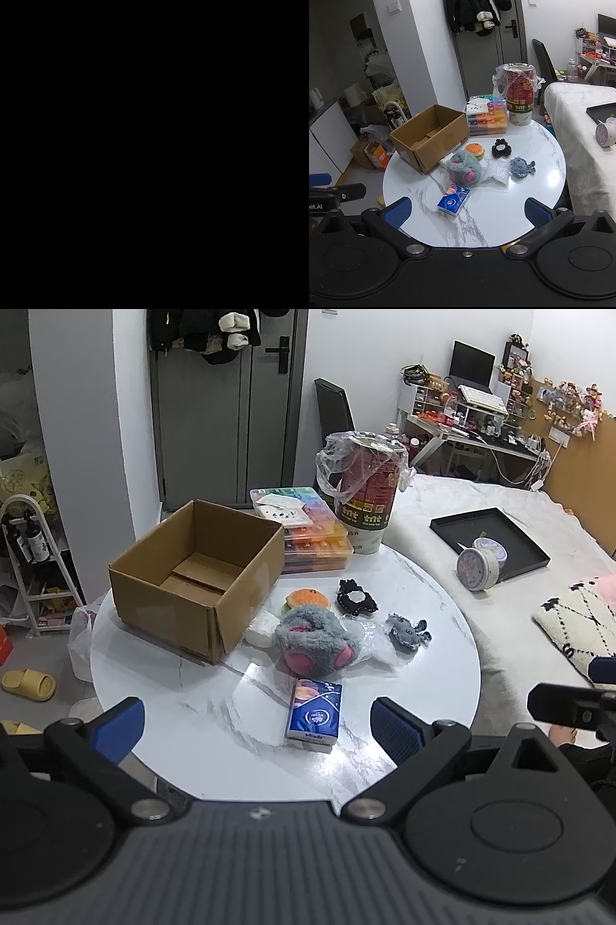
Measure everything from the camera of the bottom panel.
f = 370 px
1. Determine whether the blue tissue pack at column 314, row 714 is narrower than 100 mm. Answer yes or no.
yes
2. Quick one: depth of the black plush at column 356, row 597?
529 mm
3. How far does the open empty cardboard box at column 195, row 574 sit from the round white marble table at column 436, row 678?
383 mm
